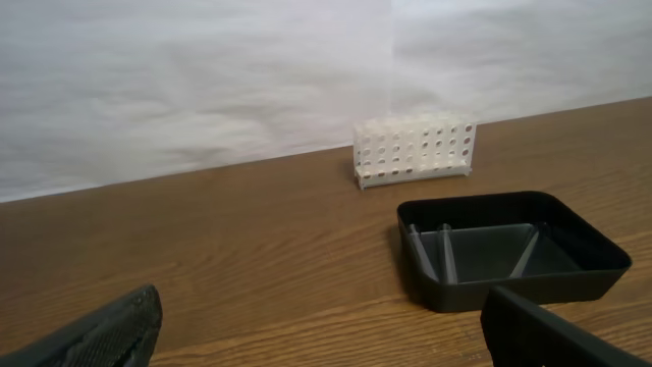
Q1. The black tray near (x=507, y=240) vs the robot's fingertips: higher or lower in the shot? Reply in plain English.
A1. In the shot, the black tray near (x=507, y=240) appears higher than the robot's fingertips.

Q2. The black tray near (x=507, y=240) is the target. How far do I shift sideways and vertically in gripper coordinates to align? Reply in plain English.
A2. It's 21.3 cm to the right and 15.4 cm down.

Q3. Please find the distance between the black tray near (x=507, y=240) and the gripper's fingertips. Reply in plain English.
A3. 36.3 cm, roughly.

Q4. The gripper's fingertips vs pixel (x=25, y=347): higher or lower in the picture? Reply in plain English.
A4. In the picture, the gripper's fingertips appear higher than pixel (x=25, y=347).

